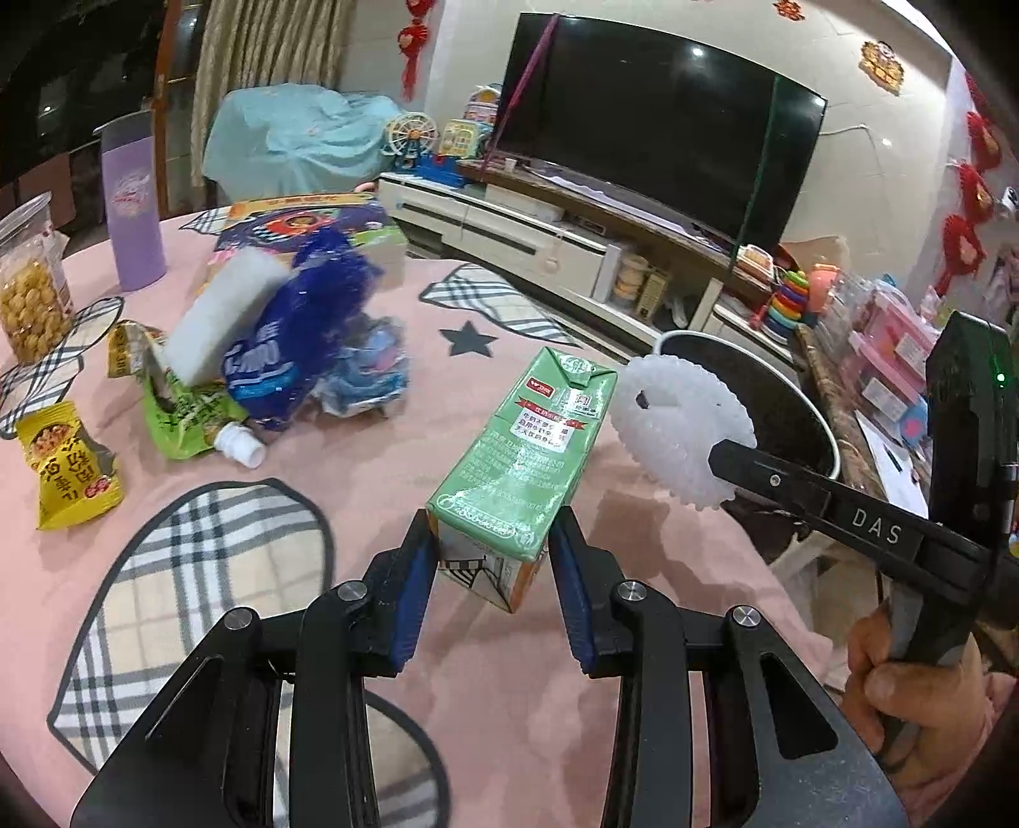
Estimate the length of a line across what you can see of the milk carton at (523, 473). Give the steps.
True size ≈ 3.3 cm
Edge pixels: (468, 448), (571, 496)
Apparent size = √((571 − 468)² + (496 − 448)²) = 114 px
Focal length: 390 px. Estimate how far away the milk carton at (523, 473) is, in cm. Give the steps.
Depth = focal length × true size ÷ apparent size = 390 × 3.3 ÷ 114 = 11.3 cm
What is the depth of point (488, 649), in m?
0.14
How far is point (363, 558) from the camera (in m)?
0.16
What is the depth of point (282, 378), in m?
0.17
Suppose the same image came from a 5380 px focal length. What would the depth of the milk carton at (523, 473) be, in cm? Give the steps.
Depth = focal length × true size ÷ apparent size = 5380 × 3.3 ÷ 114 = 155.7 cm
